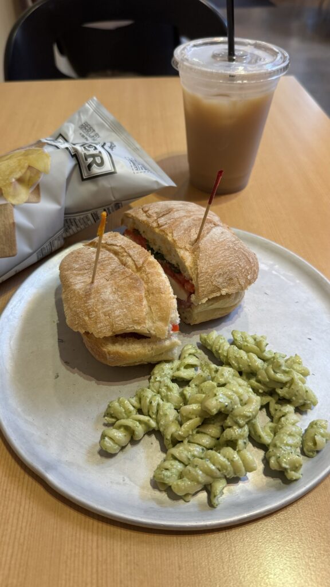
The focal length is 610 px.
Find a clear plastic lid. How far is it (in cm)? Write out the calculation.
Location: (236, 70)
Opposite edges: (173, 55), (287, 63)
Apparent size = sqrt((287 - 173)^2 + (63 - 55)^2) = 114 px
Actual size: about 9.6 cm
Depth = focal length * actual size / apparent size = 610 * 9.6 / 114 = 51.4 cm
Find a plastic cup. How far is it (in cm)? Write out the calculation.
Location: (226, 106)
Opposite edges: (216, 192), (235, 39)
Apparent size = sqrt((235 - 216)^2 + (192 - 39)^2) = 154 px
Actual size: about 13.2 cm
Depth = focal length * actual size / apparent size = 610 * 13.2 / 154 = 52.3 cm
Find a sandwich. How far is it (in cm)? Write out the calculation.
Location: (191, 260)
Opposite edges: (143, 206), (239, 302)
Apparent size = sqrt((239 - 143)^2 + (302 - 206)^2) = 136 px
Actual size: about 10.1 cm
Depth = focal length * actual size / apparent size = 610 * 10.1 / 136 = 45.3 cm
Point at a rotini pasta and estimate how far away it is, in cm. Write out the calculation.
Location: (219, 414)
Opposite edges: (101, 434), (316, 400)
Apparent size = sqrt((316 - 101)^2 + (434 - 400)^2) = 218 px
Actual size: about 13.5 cm
Depth = focal length * actual size / apparent size = 610 * 13.5 / 218 = 37.8 cm
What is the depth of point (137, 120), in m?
0.70
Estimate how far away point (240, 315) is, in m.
0.46
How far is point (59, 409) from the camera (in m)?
0.39
